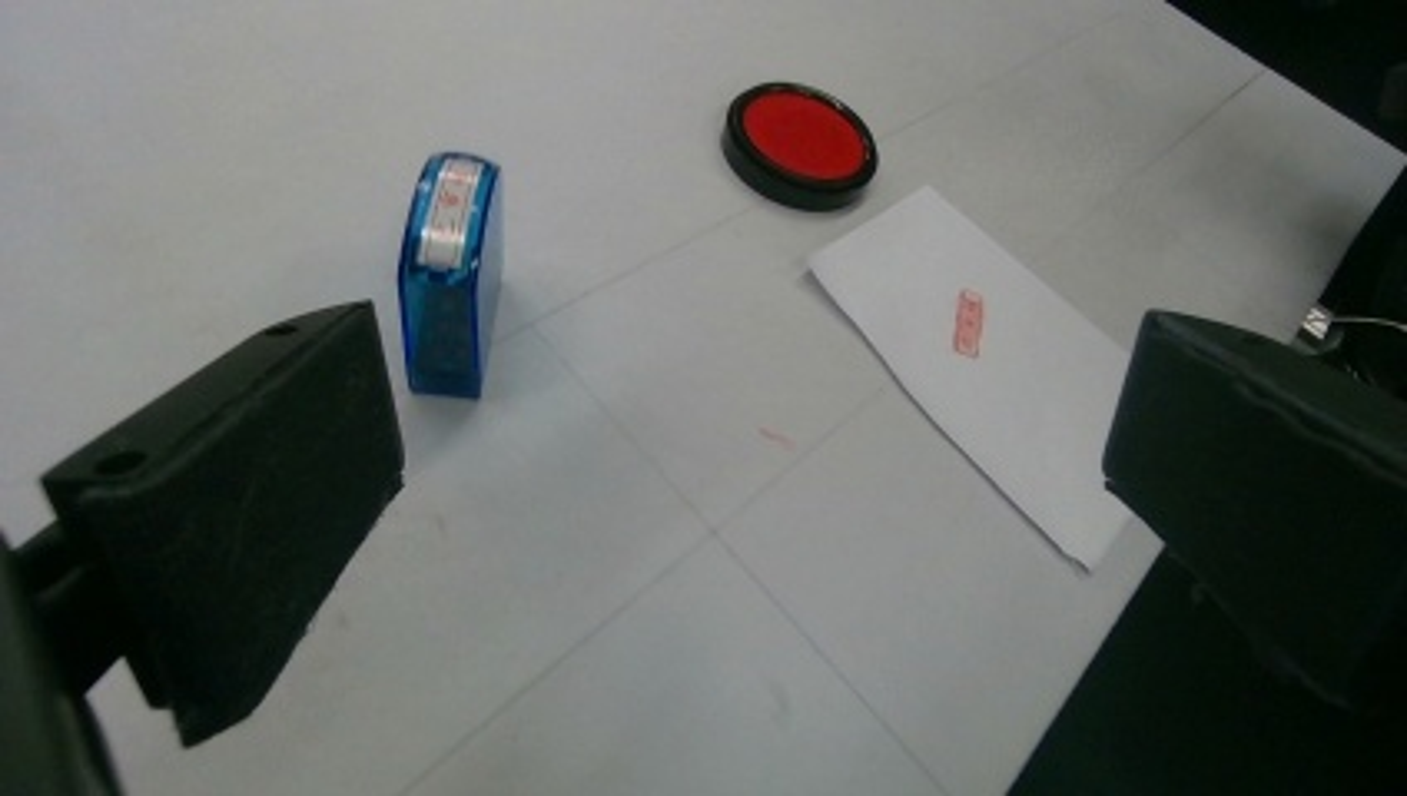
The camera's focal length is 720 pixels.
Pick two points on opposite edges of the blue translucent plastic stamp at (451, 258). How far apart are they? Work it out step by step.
Physical size ≈ 6.9 cm
Edge pixels: (432, 394), (466, 154)
Apparent size = √((466 - 432)² + (394 - 154)²) = 242 px
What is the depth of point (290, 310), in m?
0.22
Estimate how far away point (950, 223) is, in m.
0.32
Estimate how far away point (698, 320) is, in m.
0.26
